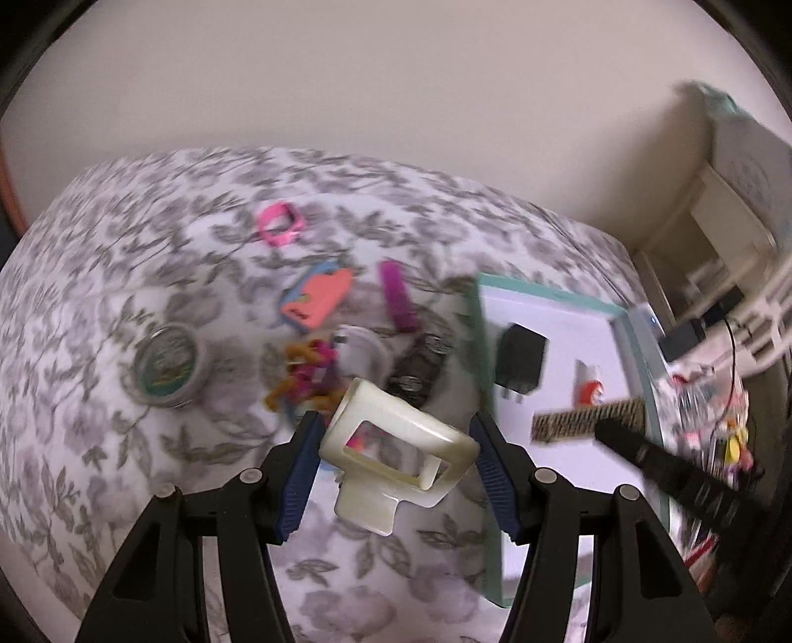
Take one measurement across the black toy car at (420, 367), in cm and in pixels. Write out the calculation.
Physical size ≈ 3.3 cm
Opposite edges: (399, 357), (439, 377)
Size in pixels = sqrt((439 - 399)^2 + (377 - 357)^2) = 45 px
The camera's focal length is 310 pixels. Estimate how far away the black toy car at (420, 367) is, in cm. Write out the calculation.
Distance = focal length * physical size / size in pixels = 310 * 3.3 / 45 = 22.7 cm
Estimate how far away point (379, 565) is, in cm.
17.4
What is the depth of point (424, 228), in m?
0.348
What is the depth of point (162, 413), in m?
0.192
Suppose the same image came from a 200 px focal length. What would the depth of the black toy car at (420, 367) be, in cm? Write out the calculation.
Distance = focal length * physical size / size in pixels = 200 * 3.3 / 45 = 14.7 cm
